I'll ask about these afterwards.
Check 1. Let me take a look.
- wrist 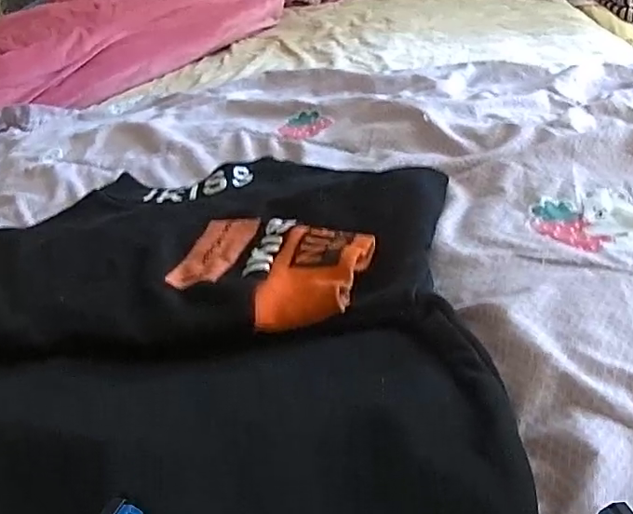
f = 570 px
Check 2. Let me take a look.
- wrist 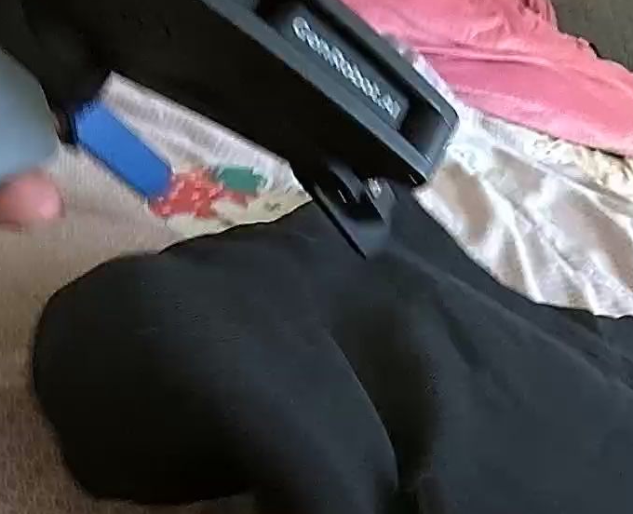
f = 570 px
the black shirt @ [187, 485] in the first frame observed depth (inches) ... 8.7
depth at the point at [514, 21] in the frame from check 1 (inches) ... 42.6
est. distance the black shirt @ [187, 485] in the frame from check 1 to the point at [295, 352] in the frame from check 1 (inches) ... 3.7
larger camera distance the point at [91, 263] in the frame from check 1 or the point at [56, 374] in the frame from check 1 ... point at [91, 263] in the frame from check 1
